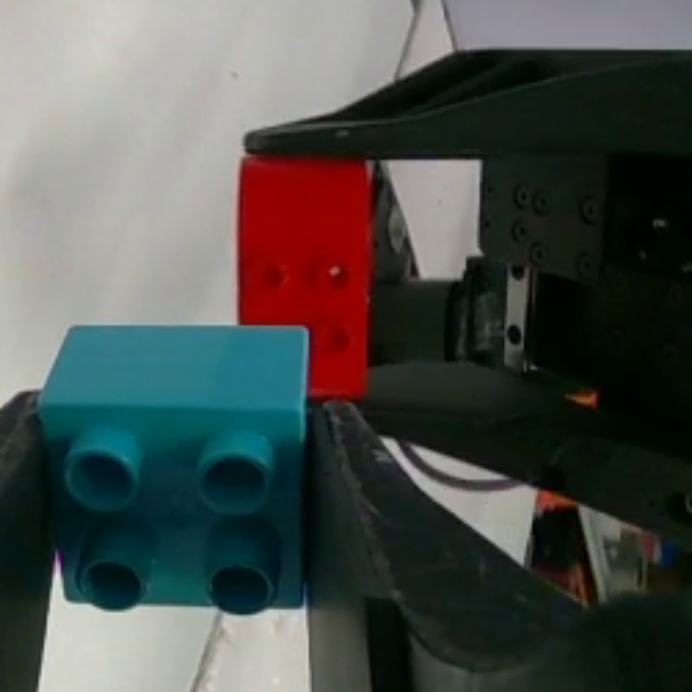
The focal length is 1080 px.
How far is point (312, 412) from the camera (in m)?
0.136
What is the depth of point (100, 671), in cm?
41.4
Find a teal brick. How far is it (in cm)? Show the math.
Position in the image: (172, 503)
Edge pixels: (173, 326), (173, 605)
Size in pixels = 605 - 326 = 279 px
True size ≈ 3.5 cm
Distance = focal length · true size / size in pixels = 1080 · 3.5 / 279 = 13.5 cm
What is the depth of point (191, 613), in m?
0.479
